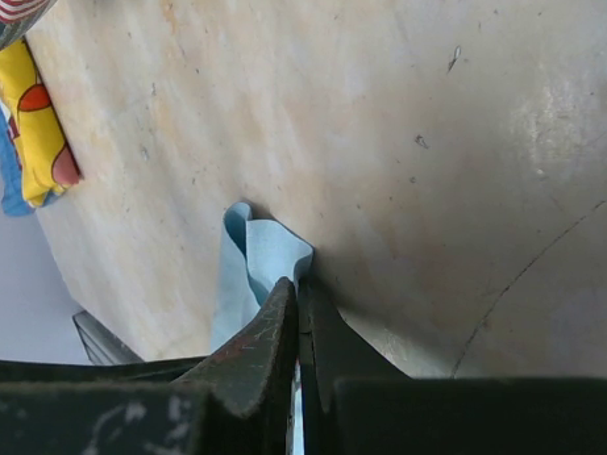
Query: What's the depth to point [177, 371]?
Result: 16.6 centimeters.
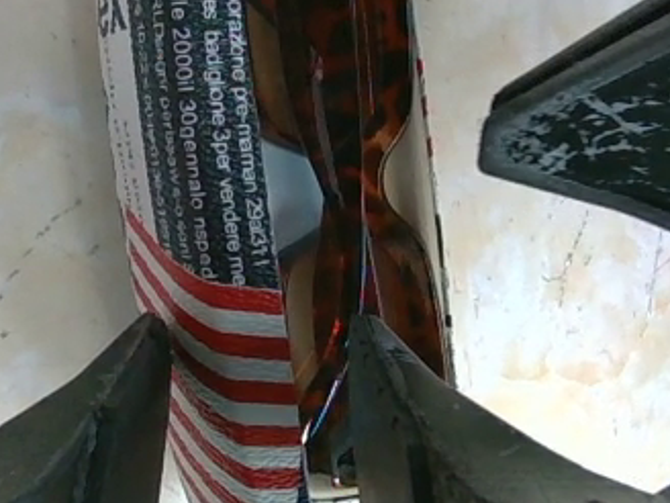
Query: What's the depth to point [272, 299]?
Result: 13.3 centimeters.
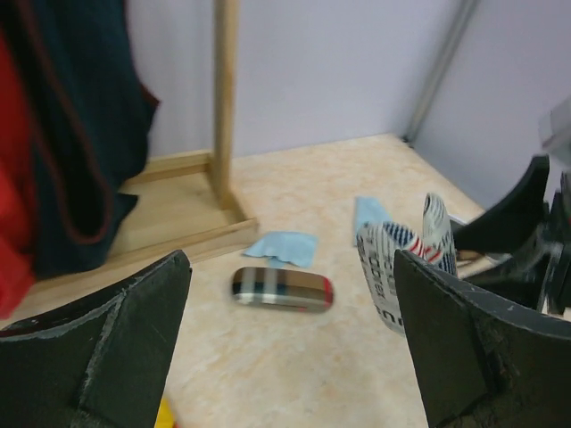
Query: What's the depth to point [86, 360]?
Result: 7.5 centimeters.
